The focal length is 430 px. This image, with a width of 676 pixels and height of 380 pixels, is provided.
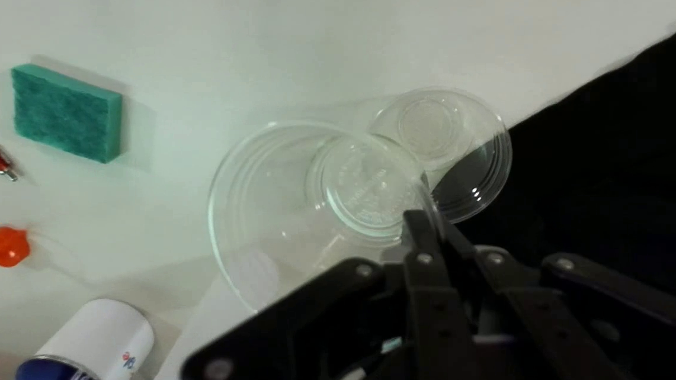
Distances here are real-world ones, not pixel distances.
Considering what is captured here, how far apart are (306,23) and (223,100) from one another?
0.313 ft

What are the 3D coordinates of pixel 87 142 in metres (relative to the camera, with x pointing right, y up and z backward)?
(-0.213, 0.041, -0.376)

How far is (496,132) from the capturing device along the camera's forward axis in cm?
34.2

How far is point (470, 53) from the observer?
32.2cm

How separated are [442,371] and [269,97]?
311 millimetres

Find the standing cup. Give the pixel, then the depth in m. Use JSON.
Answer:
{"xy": [432, 132], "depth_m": 0.352}

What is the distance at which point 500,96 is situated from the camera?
1.092 ft

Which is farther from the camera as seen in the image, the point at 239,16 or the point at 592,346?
the point at 239,16

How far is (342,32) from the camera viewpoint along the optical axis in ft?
1.07

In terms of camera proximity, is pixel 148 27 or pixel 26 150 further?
pixel 26 150

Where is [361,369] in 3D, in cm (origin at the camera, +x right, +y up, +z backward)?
(0.6, -4.8, -11.6)

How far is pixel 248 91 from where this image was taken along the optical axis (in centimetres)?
35.7

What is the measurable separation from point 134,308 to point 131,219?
0.12 m

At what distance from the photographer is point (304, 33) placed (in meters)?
0.33

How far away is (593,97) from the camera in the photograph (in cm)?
32.0

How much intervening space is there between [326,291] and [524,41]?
28.0 centimetres

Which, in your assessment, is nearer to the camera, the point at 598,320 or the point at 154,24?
the point at 598,320

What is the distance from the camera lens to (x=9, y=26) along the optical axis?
0.36m
